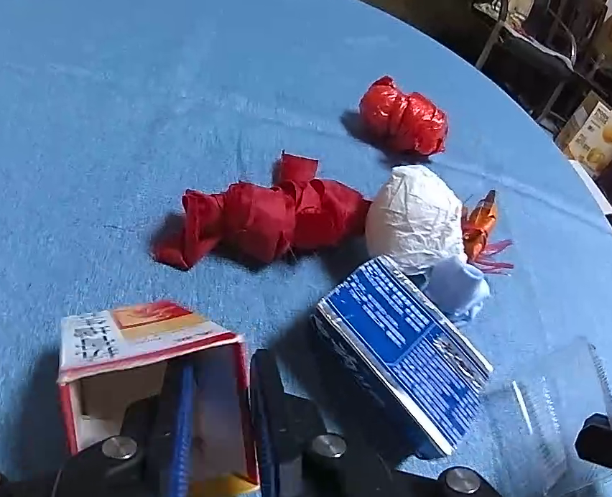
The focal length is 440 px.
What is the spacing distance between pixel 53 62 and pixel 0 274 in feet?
0.68

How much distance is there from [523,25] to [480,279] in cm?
268.6

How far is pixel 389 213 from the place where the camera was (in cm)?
22.6

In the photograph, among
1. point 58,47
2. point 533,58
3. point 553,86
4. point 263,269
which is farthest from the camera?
point 553,86

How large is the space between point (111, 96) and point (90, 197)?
104 mm

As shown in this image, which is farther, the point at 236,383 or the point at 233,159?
the point at 233,159

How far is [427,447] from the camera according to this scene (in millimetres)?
172

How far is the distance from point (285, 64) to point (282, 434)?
37.4 cm

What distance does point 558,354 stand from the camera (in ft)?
0.95

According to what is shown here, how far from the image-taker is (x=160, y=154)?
0.868ft

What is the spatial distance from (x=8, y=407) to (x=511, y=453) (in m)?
0.27

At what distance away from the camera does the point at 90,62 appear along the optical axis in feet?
1.00

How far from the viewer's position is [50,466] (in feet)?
0.45

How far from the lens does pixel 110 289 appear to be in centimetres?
19.7

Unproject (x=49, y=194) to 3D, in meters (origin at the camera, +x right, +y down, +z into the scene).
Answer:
(-0.142, -0.031, 0.215)

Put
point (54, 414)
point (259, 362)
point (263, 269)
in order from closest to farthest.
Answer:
point (259, 362) → point (54, 414) → point (263, 269)

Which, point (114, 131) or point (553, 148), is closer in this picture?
point (114, 131)

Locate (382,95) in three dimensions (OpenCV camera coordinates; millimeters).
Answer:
(65, -120, 337)

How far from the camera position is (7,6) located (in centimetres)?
32.8

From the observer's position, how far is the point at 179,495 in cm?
6.7

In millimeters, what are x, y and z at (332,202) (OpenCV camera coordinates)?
(14, -25, 236)

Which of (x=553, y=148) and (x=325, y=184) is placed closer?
(x=325, y=184)

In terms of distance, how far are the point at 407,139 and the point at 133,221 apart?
21.7 centimetres
